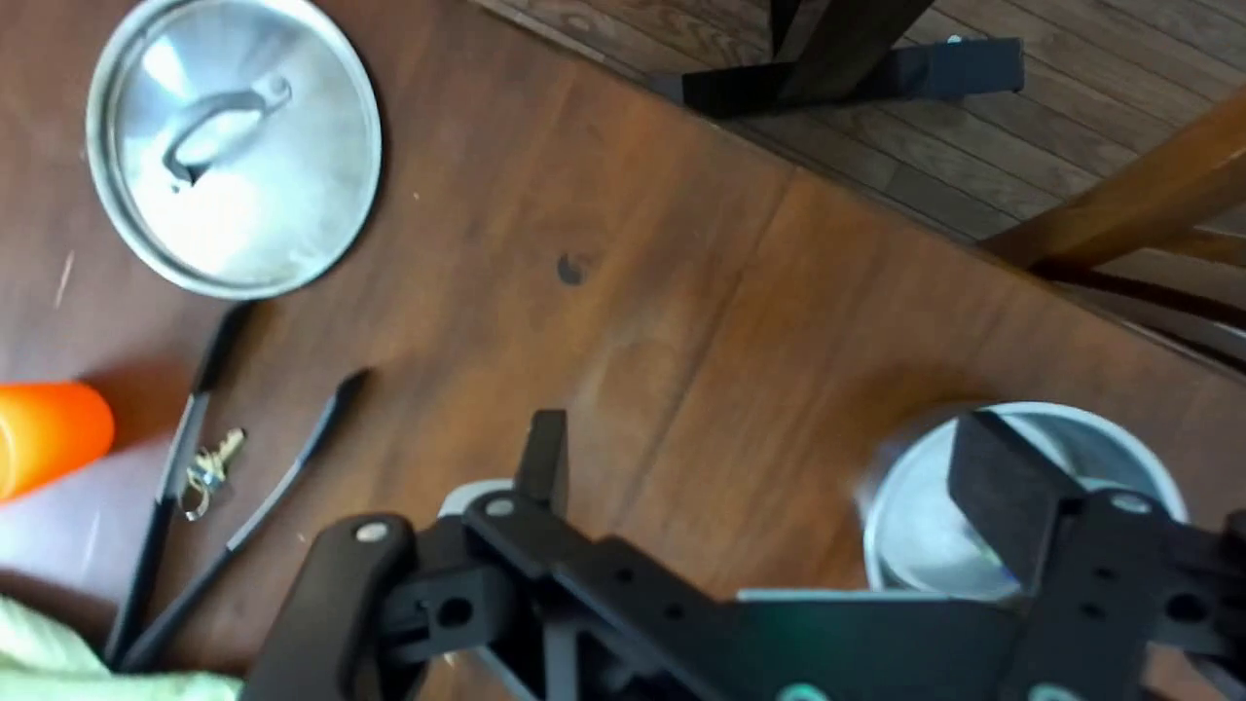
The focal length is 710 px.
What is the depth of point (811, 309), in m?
0.44
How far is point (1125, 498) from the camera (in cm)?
11.7
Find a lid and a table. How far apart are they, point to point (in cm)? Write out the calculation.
Lid: pixel (235, 136), depth ≈ 45.1 cm
Table: pixel (468, 243), depth ≈ 45.2 cm
Offset across the image ≈ 16.2 cm
Depth offset = 45.2 - 45.1 = 0.1 cm
Distance = sqrt(offset across the image^2 + depth offset^2) = sqrt(16.2^2 + 0.1^2) = 16.2 cm
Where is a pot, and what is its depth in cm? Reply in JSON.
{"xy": [921, 517], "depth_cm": 43.7}
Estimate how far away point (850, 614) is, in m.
0.09
